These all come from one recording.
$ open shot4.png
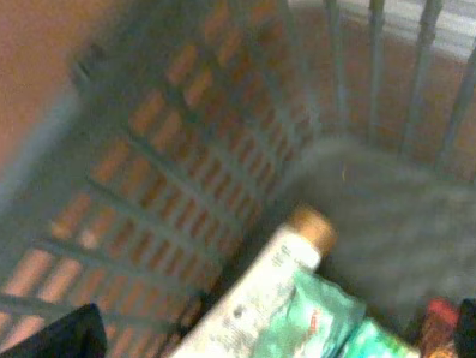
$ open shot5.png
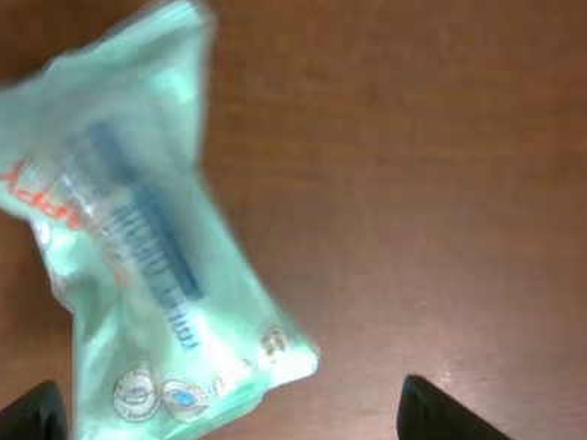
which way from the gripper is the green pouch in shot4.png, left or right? right
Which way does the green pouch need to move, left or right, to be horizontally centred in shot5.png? right
